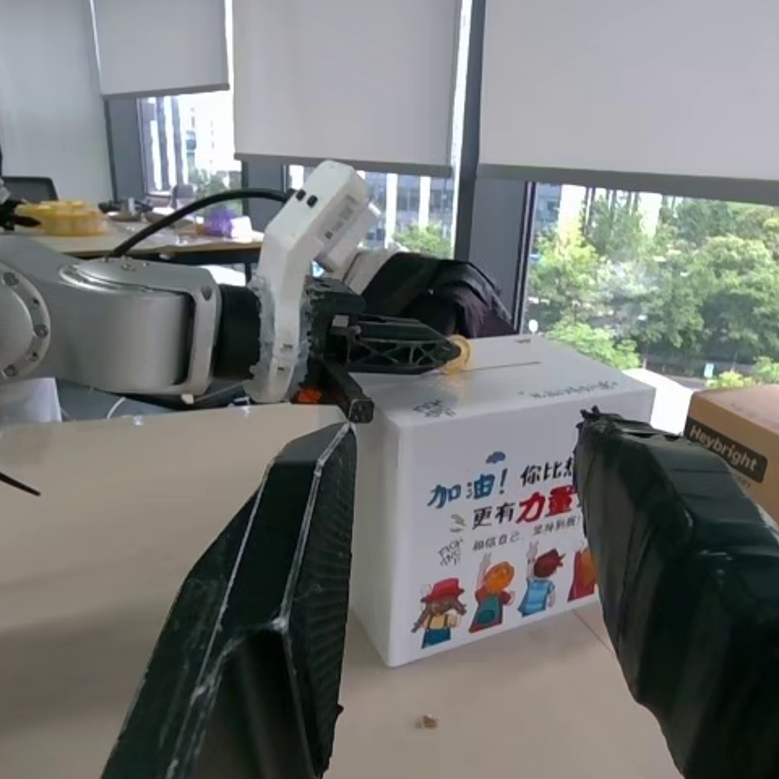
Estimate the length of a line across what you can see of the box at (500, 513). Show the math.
Actual span ~ 17.1 cm
Opposite edges: (496, 633), (508, 338)
Span in pixels = sqrt((508 - 496)**2 + (633 - 338)**2) = 295 px
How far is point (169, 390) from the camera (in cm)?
27.8
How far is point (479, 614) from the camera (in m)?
0.35
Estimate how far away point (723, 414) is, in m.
0.48
